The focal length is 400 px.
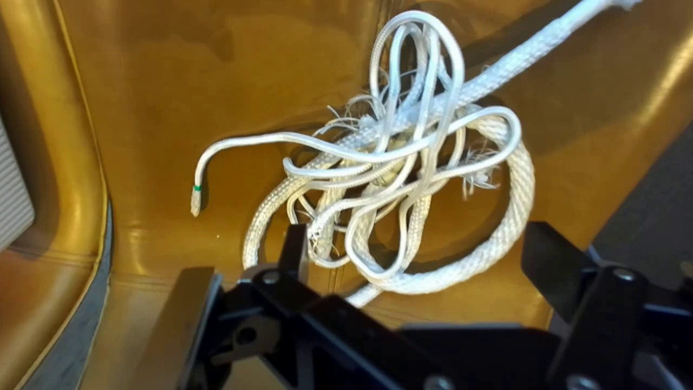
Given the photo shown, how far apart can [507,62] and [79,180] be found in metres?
0.343

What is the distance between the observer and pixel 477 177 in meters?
0.316

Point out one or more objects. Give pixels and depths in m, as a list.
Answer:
- caramel-brown leather-look chair [162, 92]: 0.299 m

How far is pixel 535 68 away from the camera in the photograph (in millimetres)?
268

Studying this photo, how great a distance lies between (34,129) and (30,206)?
7.6 centimetres

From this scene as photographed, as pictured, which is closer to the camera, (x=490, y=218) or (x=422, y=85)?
(x=422, y=85)

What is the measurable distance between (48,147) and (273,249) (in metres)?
0.198

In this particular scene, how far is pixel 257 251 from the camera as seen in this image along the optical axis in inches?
14.43

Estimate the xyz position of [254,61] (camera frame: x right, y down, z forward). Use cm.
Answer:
(-6.6, -9.6, 28.5)

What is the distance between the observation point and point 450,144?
29.9 centimetres

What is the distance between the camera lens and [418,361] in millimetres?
77

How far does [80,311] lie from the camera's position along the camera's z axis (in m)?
0.348

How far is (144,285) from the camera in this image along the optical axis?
0.367 meters

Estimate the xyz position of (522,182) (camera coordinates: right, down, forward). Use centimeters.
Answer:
(13.4, -1.0, 30.2)

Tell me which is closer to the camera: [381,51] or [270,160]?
[381,51]

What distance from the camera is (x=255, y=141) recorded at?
1.022 ft

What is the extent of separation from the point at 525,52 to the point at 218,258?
1.007 ft

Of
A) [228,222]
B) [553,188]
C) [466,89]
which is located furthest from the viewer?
[228,222]
